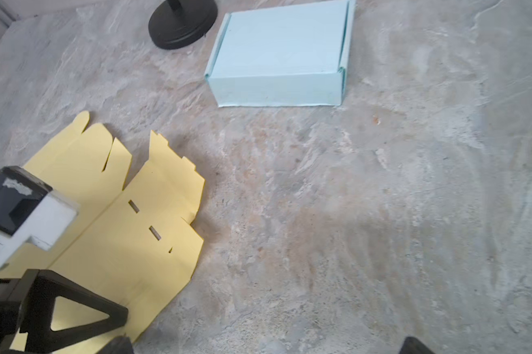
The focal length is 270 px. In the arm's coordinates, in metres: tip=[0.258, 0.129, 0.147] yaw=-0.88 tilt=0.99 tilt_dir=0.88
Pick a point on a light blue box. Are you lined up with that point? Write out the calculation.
Light blue box: at (280, 52)
Spot straight below the gripper: (305, 353)
Offset right in the picture ≈ 0.002 m
Offset up in the picture ≈ 0.269 m
Picture right, in the arm's axes = (cos(yaw), sin(yaw)) = (cos(-0.88), sin(-0.88)) = (0.637, -0.771)
Picture up, in the arm's axes = (-sin(yaw), cos(yaw)) = (0.771, 0.637)
Move = offset right × picture right + offset up × picture up = 0.002 × (0.637, -0.771) + 0.269 × (0.771, 0.637) = (0.209, 0.170) m
Goal = tip + move = (0.258, 0.129) + (0.209, 0.170) = (0.467, 0.299) m
Distance to move = √(0.209² + 0.170²) = 0.269 m
Lined up (within 0.02 m)? 0.269 ≥ 0.02, so no
